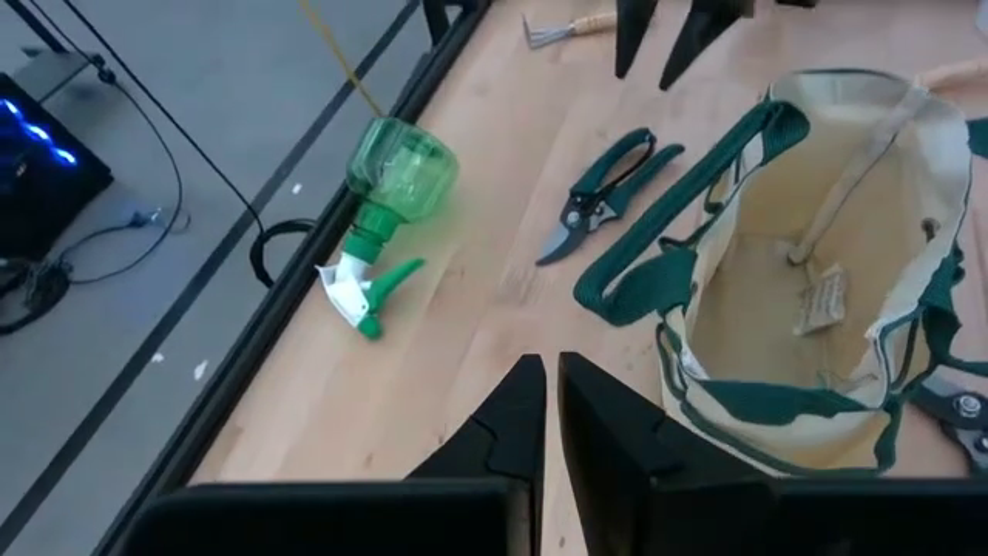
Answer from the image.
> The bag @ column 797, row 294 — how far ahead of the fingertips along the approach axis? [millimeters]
231mm
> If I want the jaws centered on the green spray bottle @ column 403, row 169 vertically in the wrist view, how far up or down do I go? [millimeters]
up: 4mm
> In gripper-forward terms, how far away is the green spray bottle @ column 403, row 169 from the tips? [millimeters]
318mm
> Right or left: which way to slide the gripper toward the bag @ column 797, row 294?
right
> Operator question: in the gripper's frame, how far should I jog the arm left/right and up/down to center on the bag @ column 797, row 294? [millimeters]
right: 200mm; down: 71mm
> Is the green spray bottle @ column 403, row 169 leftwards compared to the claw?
yes
